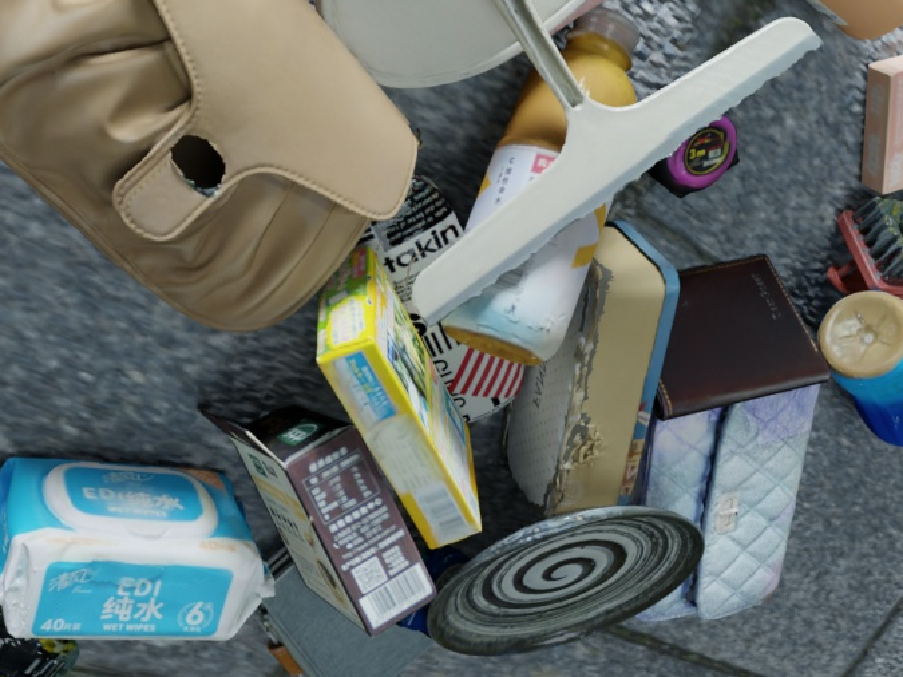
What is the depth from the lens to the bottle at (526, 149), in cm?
64.6
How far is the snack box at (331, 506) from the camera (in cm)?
65.1
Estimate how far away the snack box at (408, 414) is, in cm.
63.6
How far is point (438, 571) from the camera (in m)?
0.75
